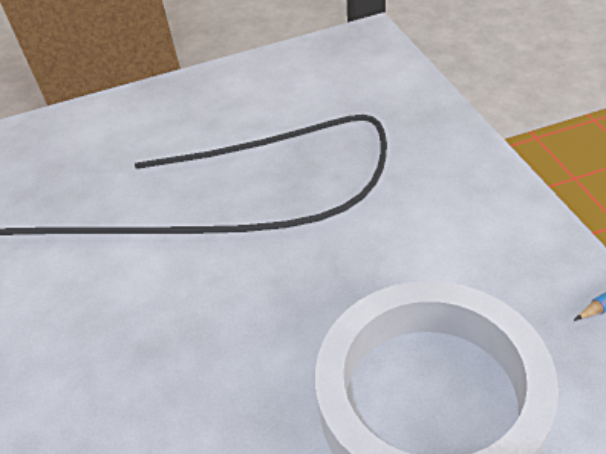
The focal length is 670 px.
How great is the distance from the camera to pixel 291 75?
485mm

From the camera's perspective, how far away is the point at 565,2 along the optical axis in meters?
1.948

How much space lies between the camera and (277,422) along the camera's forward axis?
296 mm

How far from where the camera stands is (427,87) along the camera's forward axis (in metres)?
0.460

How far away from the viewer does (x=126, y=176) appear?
1.392 feet

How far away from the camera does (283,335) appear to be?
0.329 m

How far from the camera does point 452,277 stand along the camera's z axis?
0.344 m

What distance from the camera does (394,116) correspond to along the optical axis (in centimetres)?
44.1

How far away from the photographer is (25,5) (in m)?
1.562
